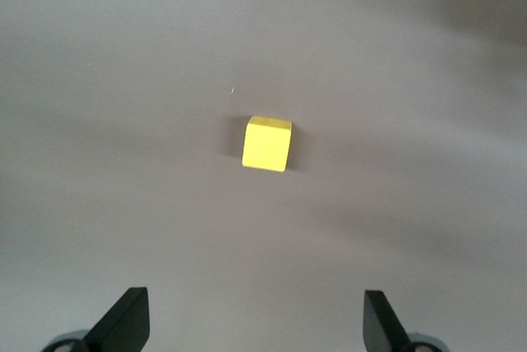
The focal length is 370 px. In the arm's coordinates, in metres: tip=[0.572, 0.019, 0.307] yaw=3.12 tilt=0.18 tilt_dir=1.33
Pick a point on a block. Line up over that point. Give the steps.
Block: at (267, 144)
Going straight down, the gripper lands at: (280, 152)
Gap right in the picture ≈ -0.014 m
Gap up in the picture ≈ 0.009 m
Picture right, in the arm's axes = (cos(yaw), sin(yaw)) = (cos(3.12), sin(3.12)) = (-1.000, 0.022)
Picture up, in the arm's axes = (-sin(yaw), cos(yaw)) = (-0.022, -1.000)
Move = gap right * picture right + gap up * picture up = -0.014 * (-1.000, 0.022) + 0.009 * (-0.022, -1.000) = (0.014, -0.009) m
Goal = tip + move = (0.572, 0.019) + (0.014, -0.009) = (0.586, 0.010) m
Distance to move = sqrt(0.014^2 + (-0.009)^2) = 0.017 m
Already lined up (within 0.02 m)? 0.017 < 0.02, so yes
